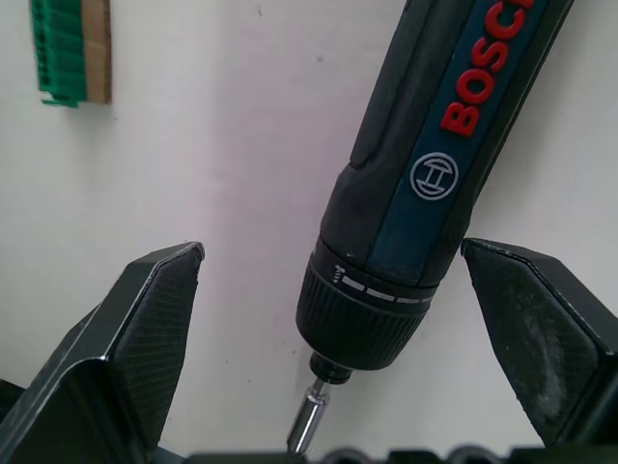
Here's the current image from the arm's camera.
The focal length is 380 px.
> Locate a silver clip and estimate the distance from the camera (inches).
I can't find the silver clip in this picture.
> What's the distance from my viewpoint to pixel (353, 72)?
The depth is 4.5 in.
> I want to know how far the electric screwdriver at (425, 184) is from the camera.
About 3.7 in.
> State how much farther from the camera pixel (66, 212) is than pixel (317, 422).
Around 1.8 in, I think.
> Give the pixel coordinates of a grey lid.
There isn't a grey lid in this view.
